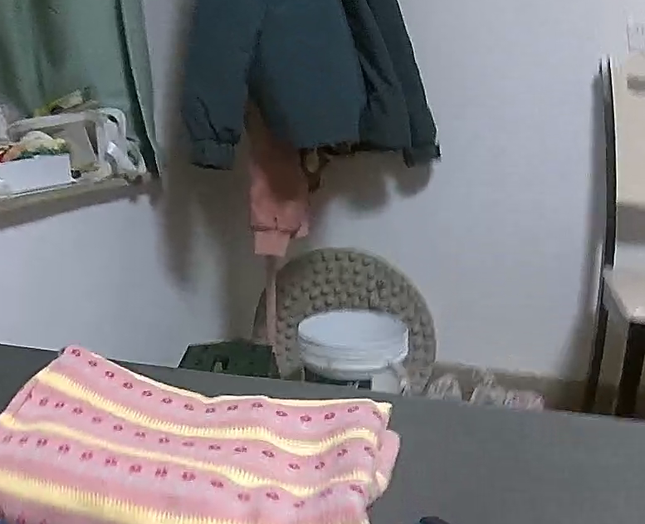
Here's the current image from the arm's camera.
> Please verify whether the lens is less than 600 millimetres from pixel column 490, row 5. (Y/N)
N
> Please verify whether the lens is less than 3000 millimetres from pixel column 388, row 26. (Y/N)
Y
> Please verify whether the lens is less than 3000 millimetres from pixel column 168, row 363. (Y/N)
Y
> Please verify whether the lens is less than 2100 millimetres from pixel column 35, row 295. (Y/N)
Y
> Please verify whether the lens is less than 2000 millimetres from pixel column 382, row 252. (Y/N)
Y
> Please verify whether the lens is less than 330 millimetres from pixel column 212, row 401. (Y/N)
N
